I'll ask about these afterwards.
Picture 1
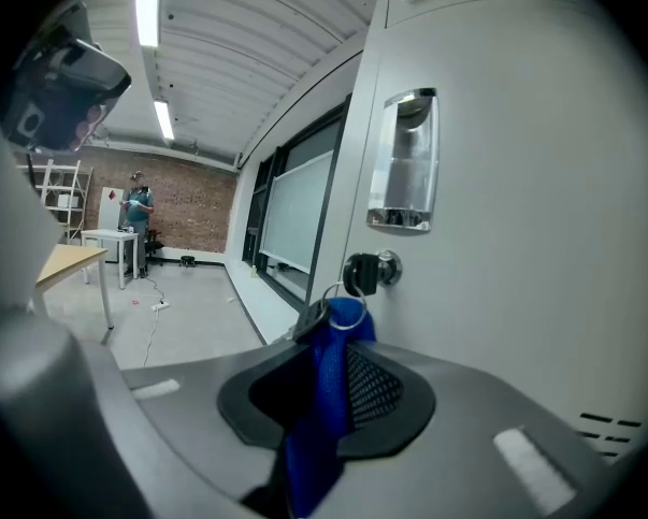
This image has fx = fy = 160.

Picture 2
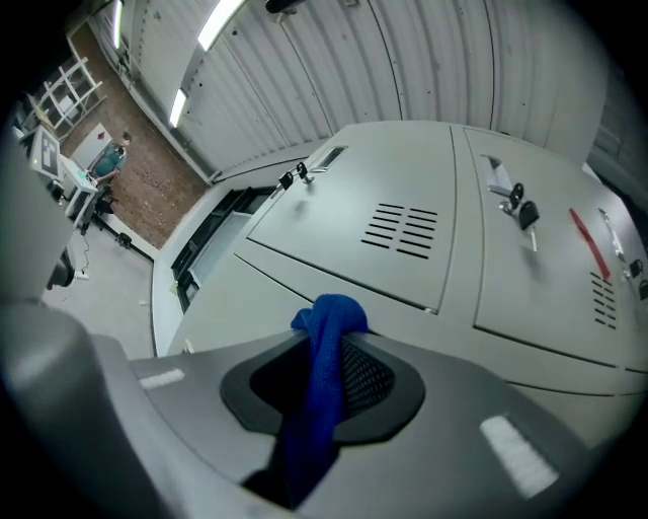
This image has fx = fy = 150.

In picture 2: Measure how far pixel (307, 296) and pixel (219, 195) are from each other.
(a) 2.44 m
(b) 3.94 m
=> b
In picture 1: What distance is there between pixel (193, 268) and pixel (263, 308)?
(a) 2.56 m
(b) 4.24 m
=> a
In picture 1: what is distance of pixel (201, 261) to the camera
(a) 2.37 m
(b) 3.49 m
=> b
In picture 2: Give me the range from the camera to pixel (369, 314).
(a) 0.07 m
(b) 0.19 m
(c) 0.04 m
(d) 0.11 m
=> d
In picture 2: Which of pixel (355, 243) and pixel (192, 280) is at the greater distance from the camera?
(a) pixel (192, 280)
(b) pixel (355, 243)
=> a
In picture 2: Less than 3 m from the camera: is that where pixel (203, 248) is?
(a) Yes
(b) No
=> a
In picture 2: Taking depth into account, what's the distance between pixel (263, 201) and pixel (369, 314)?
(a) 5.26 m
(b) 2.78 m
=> b
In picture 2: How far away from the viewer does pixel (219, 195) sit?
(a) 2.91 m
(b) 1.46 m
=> a
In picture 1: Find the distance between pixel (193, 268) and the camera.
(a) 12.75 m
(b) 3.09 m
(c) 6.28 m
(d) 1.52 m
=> b
